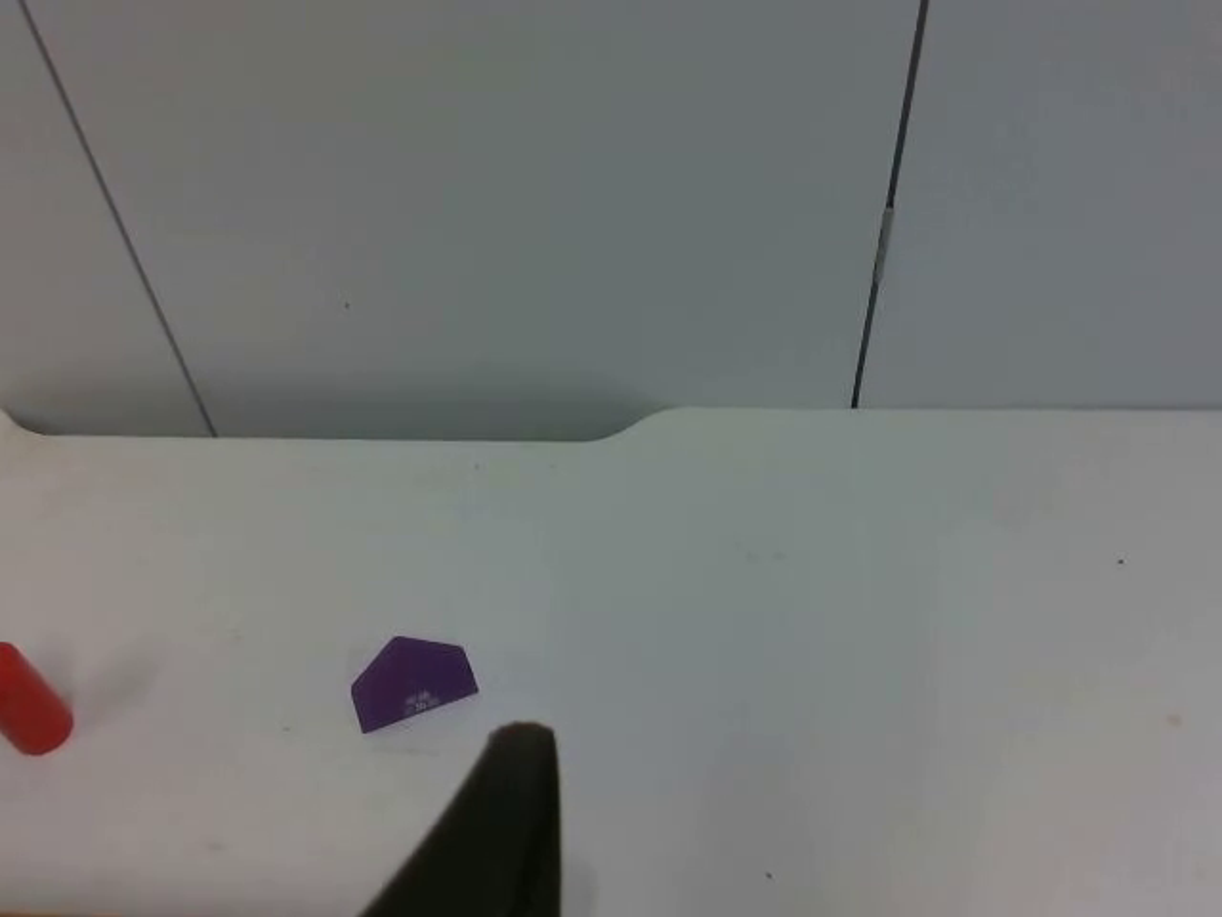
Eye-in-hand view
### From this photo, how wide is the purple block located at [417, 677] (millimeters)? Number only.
38

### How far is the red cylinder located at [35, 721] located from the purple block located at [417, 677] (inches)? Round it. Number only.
7

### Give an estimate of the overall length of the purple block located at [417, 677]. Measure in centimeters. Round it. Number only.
6

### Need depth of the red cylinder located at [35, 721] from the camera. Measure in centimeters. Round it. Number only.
56

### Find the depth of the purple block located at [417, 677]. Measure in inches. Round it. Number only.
23

